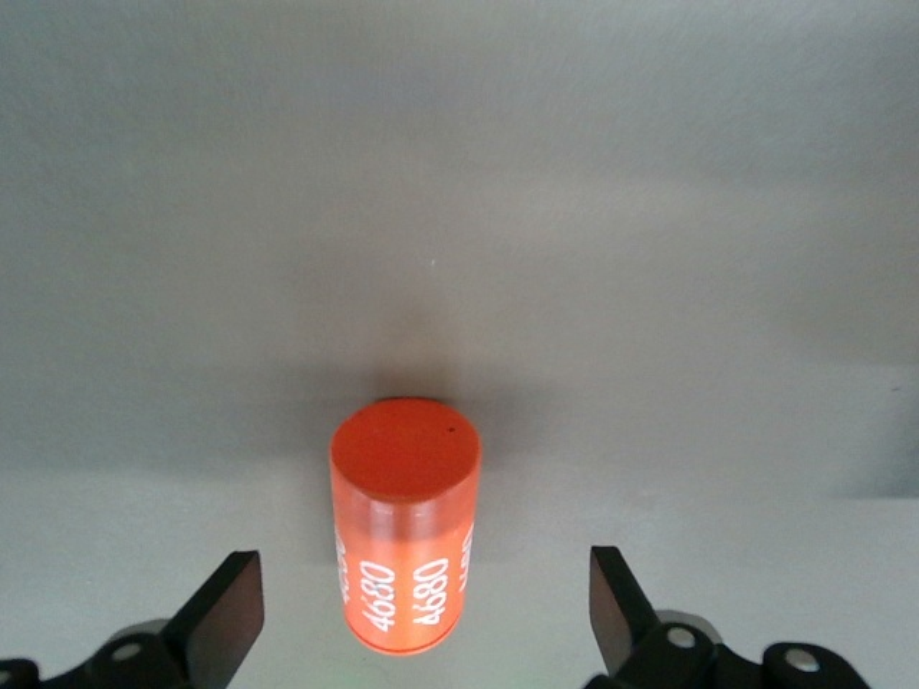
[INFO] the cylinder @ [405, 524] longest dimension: 0.091 m
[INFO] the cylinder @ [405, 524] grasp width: 0.043 m
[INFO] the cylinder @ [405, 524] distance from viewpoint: 0.159 m
